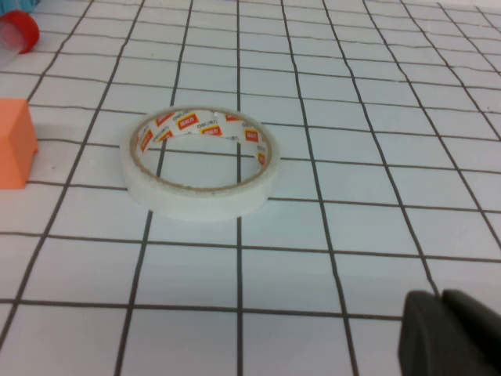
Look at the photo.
If the tape roll started tipping sideways toward the orange cube at (18, 139), which side of the tape roll, left or right as the camera sees it, would need a brace?
Left.
In this frame rotated by 180 degrees, is the orange cube at (18, 139) to the left or right of the tape roll?
Right.
